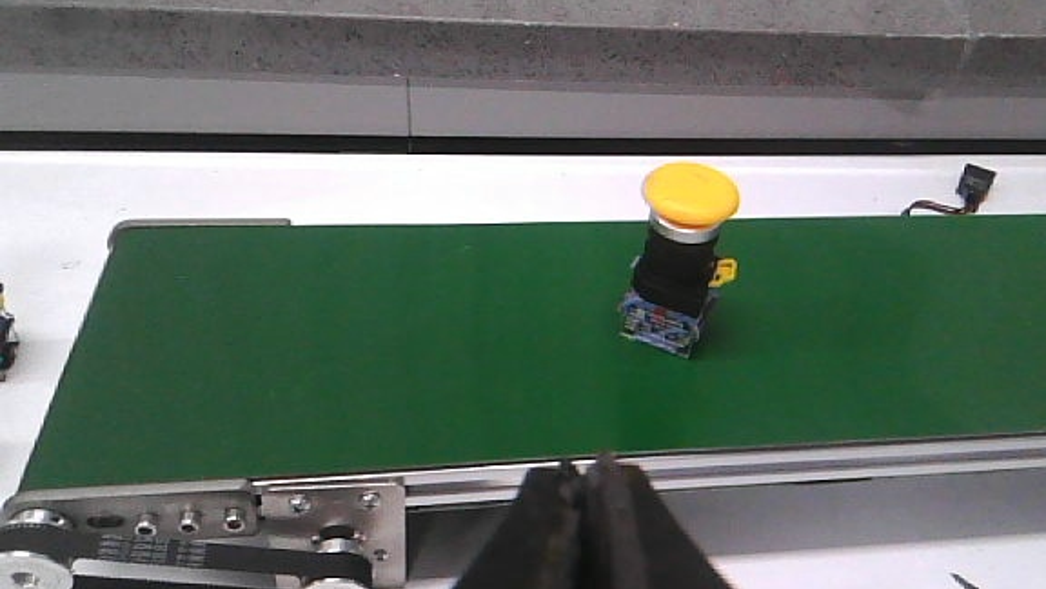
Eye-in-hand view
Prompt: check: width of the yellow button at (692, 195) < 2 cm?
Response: no

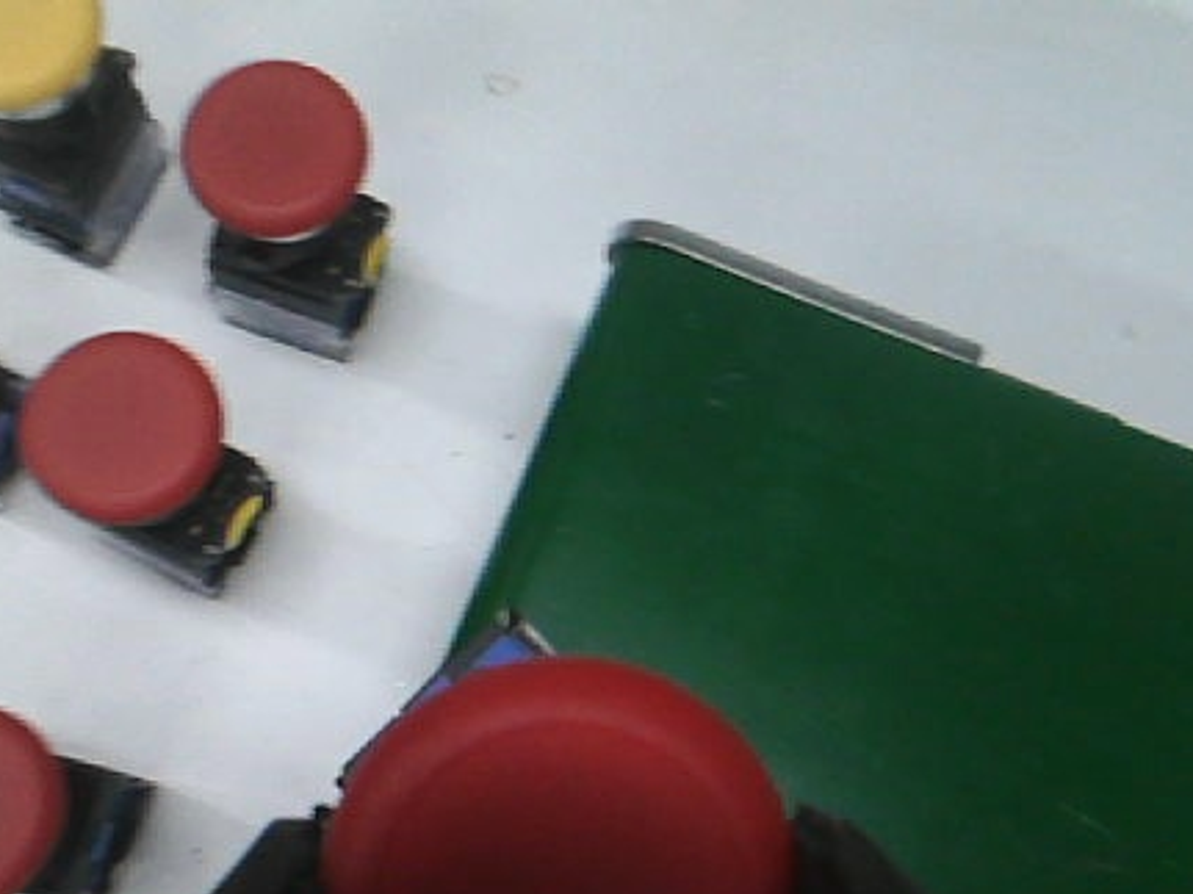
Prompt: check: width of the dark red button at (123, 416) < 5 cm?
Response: yes

